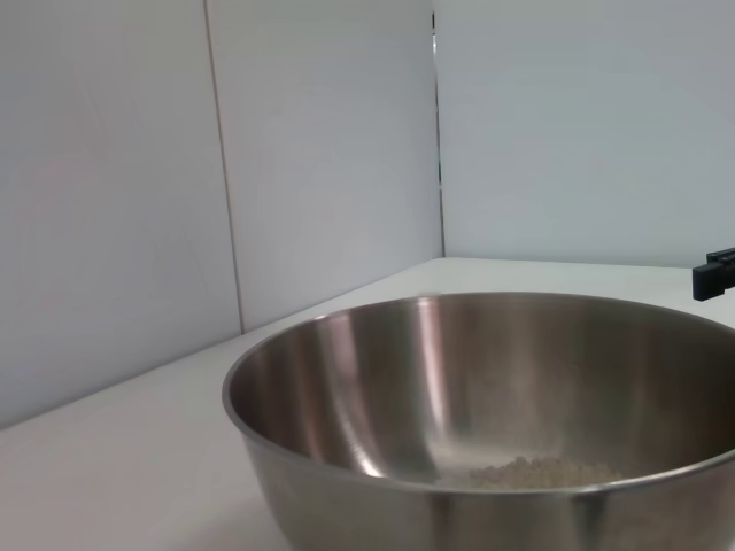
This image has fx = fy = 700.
the bowl at pixel column 494, row 425 depth estimate (metres): 0.397
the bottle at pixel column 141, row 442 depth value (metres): No bottle in view.
depth to the spot at column 508, row 342 (metres): 0.403
depth at the spot at column 516, row 324 (metres): 0.404
